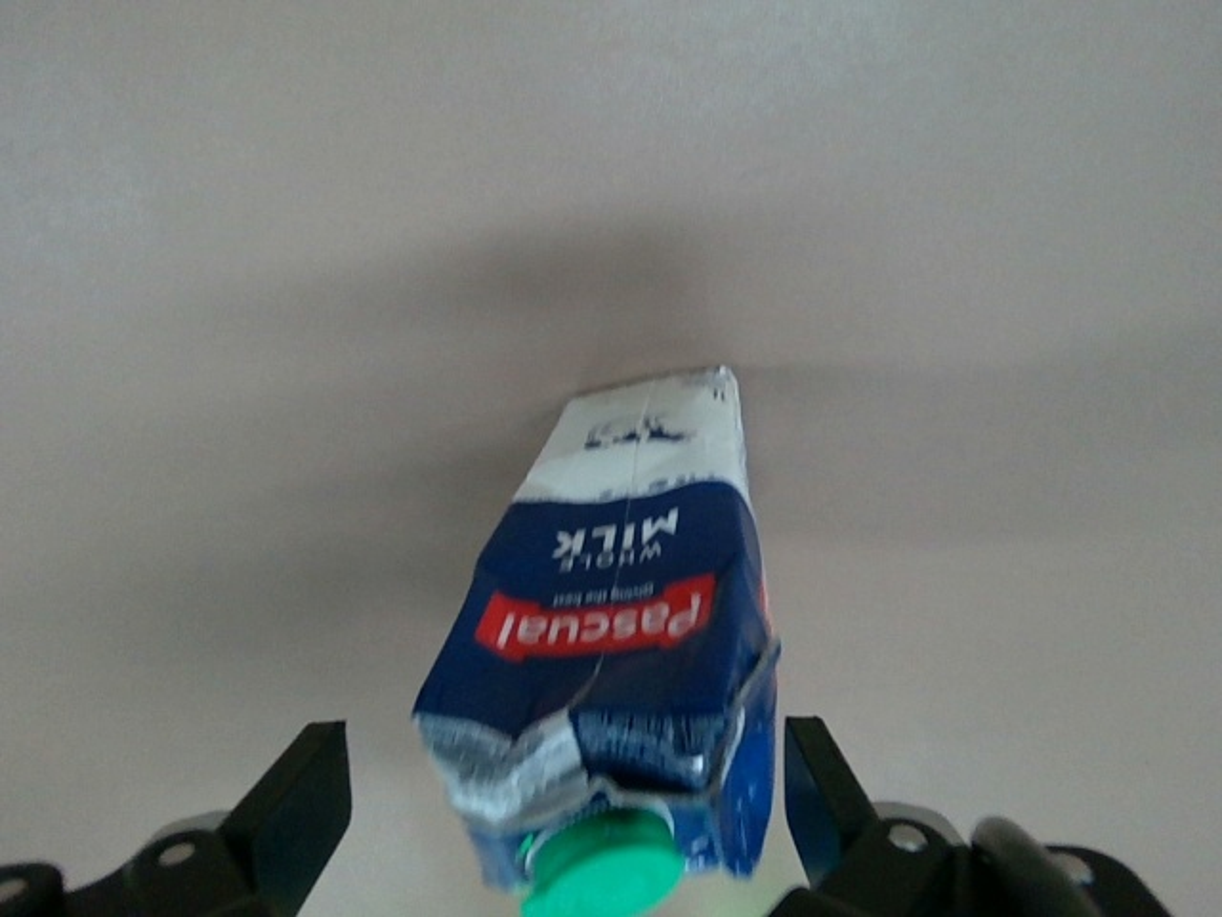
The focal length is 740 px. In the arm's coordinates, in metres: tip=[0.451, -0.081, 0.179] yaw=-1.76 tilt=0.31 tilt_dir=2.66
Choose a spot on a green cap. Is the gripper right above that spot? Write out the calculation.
Green cap: at (613, 864)
Spot straight below the gripper: (566, 730)
Error right in the image: about 0.013 m
Error up in the image: about -0.014 m
Image right, in the arm's axes = (cos(yaw), sin(yaw)) = (cos(-1.76), sin(-1.76)) = (-0.188, -0.982)
Image up, in the arm's axes = (-sin(yaw), cos(yaw)) = (0.982, -0.188)
Move = error right * image right + error up * image up = 0.013 * (-0.188, -0.982) + (-0.014) * (0.982, -0.188) = (-0.016, -0.010) m
Goal = tip + move = (0.451, -0.081) + (-0.016, -0.010) = (0.435, -0.091) m
Distance to move = sqrt((-0.016)^2 + (-0.010)^2) = 0.019 m
Lined up (within 0.02 m)? 0.019 < 0.02, so yes
